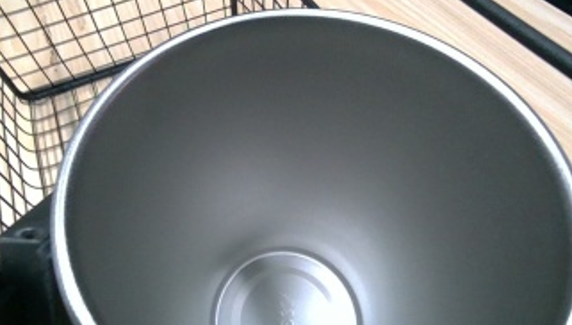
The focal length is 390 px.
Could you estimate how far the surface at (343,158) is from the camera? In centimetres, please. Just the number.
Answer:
10.3
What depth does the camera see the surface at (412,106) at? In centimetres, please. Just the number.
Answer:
8.5
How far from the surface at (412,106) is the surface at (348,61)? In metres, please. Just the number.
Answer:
0.017
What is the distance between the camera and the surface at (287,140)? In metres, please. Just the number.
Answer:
0.102
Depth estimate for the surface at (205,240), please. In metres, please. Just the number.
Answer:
0.105
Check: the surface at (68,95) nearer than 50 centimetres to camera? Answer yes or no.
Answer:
Yes.
